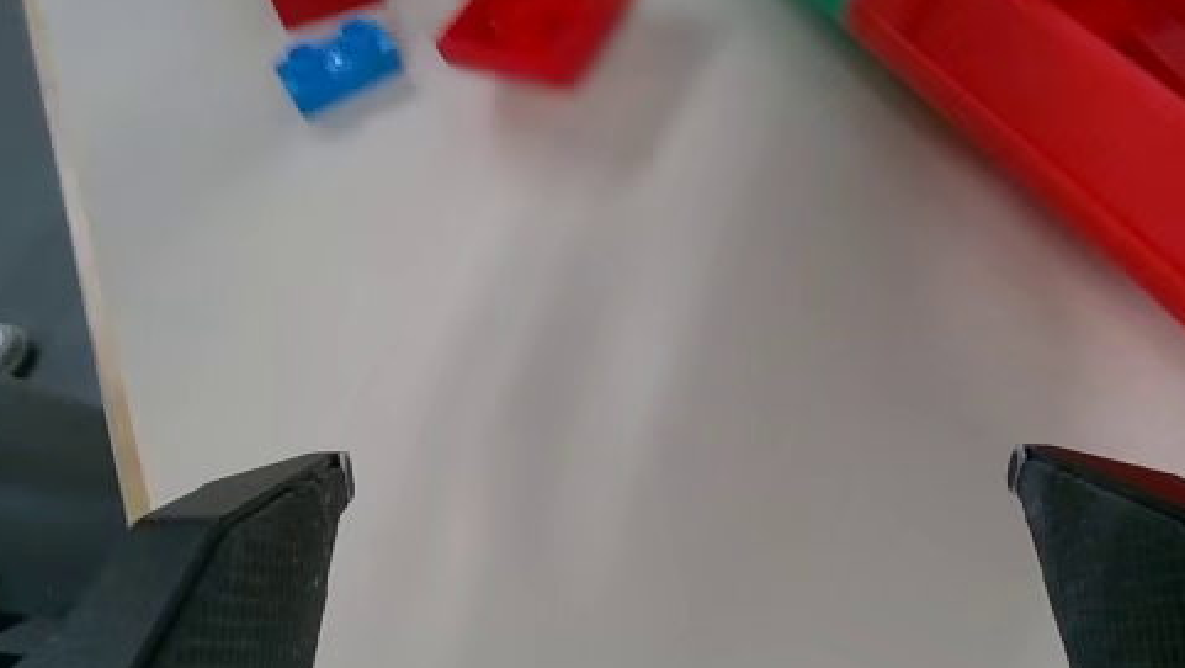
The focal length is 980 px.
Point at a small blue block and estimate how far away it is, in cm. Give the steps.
Pixel: (321, 72)
Edges: (286, 89), (390, 38)
Apparent size = sqrt((390 - 286)**2 + (89 - 38)**2) = 116 px
Physical size ~ 3.2 cm
Distance from the camera = focal length * physical size / apparent size = 980 * 3.2 / 116 = 27.0 cm
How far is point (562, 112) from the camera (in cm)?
26.4
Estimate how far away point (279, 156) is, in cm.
26.6
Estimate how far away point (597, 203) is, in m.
0.244
